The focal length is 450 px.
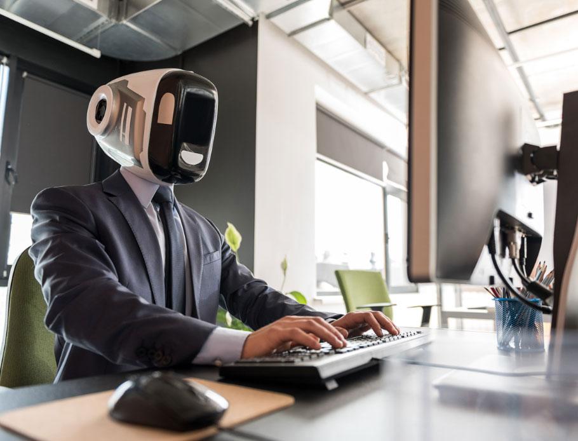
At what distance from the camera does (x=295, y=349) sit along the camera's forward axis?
730mm

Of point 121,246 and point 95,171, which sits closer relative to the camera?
point 121,246

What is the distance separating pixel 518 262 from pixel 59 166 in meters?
3.55

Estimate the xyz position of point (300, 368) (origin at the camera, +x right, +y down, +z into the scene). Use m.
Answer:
(0.01, 0.19, 0.57)

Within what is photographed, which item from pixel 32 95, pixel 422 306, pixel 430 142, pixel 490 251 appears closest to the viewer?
pixel 430 142

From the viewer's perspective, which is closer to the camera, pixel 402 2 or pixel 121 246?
pixel 121 246

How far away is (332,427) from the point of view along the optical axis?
0.44 metres

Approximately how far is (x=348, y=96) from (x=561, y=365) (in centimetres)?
431

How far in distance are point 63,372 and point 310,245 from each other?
2954mm

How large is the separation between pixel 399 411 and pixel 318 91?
3.96 meters

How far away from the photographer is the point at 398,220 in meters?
5.81

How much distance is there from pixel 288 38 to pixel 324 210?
5.35 feet

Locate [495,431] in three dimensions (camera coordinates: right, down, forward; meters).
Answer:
(0.20, 0.20, 0.43)

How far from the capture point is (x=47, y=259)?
867 mm

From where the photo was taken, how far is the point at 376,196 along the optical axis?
563 centimetres

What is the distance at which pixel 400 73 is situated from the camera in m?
4.53

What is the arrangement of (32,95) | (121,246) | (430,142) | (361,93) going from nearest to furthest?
(430,142)
(121,246)
(32,95)
(361,93)

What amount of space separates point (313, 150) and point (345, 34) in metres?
0.99

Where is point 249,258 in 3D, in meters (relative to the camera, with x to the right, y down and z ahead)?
(-0.28, 0.27, 3.23)

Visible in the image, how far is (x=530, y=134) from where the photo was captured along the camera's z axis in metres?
0.76

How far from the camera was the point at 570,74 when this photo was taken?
4734 millimetres

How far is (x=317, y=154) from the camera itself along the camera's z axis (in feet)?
14.1

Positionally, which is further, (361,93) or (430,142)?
(361,93)
